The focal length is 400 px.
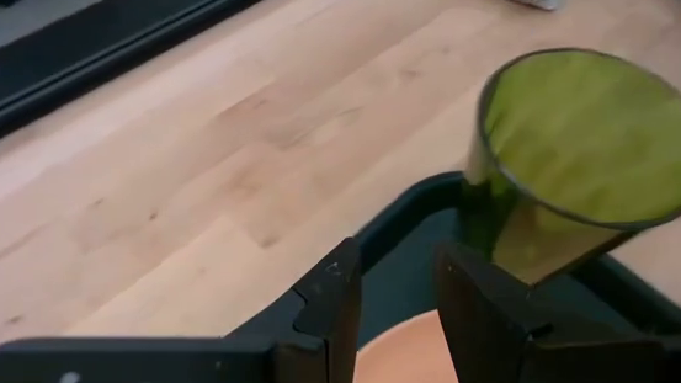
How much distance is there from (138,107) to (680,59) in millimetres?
543

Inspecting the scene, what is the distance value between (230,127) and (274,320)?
0.34 m

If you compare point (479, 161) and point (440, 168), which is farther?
point (440, 168)

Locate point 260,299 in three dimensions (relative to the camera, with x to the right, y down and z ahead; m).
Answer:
(-0.058, 0.080, 0.295)

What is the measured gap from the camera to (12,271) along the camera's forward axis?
0.32m

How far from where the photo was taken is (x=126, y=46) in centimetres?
42.2

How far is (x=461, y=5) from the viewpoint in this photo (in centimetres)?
44.4

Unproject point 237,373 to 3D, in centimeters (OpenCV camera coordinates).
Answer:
(-0.9, 1.6, 3.5)

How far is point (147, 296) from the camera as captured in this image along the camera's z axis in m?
0.30

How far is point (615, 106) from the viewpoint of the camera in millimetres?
179

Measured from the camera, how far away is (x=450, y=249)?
0.307 ft

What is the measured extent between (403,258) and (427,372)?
0.08m

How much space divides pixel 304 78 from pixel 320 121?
0.06m

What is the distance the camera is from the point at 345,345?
78 millimetres

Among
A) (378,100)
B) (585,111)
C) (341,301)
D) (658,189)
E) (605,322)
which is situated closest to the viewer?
(341,301)

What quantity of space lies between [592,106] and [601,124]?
0.033ft

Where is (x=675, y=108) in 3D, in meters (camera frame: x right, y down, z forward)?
(0.143, -0.035, 0.161)

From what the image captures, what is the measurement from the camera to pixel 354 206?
328 millimetres

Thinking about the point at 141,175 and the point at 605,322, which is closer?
the point at 605,322

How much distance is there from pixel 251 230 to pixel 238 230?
11mm

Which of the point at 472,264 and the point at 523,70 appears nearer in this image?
the point at 472,264

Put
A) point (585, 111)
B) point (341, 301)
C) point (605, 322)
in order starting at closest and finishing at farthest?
point (341, 301)
point (585, 111)
point (605, 322)

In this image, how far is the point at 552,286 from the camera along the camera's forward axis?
0.28m
